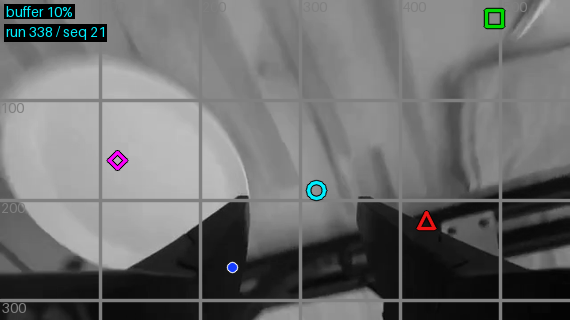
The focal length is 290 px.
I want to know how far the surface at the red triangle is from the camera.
11.9 inches
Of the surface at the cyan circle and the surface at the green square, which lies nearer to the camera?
The surface at the green square
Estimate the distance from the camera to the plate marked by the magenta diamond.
12.5 inches
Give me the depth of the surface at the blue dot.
3.2 inches
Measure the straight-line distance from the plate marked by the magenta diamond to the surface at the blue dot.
11.5 inches
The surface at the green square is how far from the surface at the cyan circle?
8.5 inches
